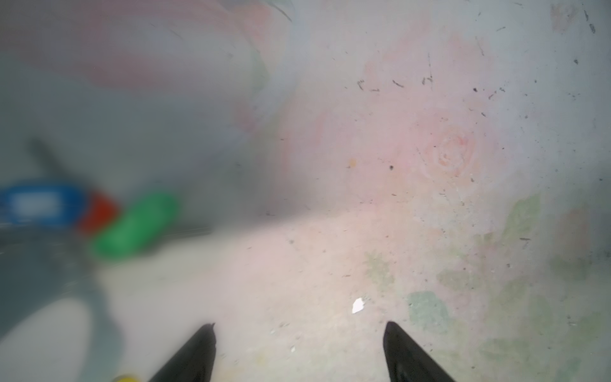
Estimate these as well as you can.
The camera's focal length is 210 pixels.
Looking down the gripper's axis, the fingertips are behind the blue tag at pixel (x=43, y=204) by 6 cm.
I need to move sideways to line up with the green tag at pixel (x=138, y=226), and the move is 10 cm left.
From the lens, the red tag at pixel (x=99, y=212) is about 14 cm away.
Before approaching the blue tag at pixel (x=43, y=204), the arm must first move 15 cm left and 3 cm up.
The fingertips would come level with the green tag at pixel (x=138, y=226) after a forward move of 5 cm.
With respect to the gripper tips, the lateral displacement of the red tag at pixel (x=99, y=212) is 13 cm left.
